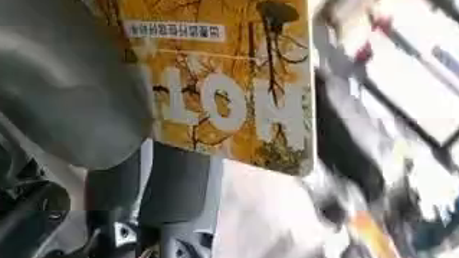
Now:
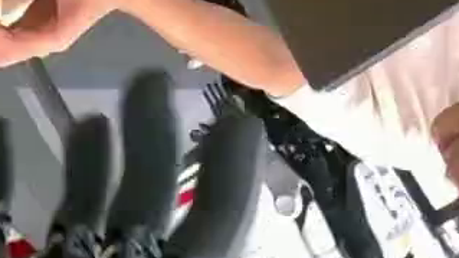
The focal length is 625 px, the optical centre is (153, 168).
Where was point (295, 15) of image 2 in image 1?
out of view
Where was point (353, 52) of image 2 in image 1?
out of view
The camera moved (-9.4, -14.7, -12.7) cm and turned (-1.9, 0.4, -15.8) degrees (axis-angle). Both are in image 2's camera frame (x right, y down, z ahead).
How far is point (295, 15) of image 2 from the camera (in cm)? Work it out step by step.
Match in image 1: out of view, so can't triangulate
Depth by eye ≈ 27.5 cm
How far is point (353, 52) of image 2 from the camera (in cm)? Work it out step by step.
Match in image 1: out of view, so can't triangulate
Depth by eye ≈ 25.8 cm
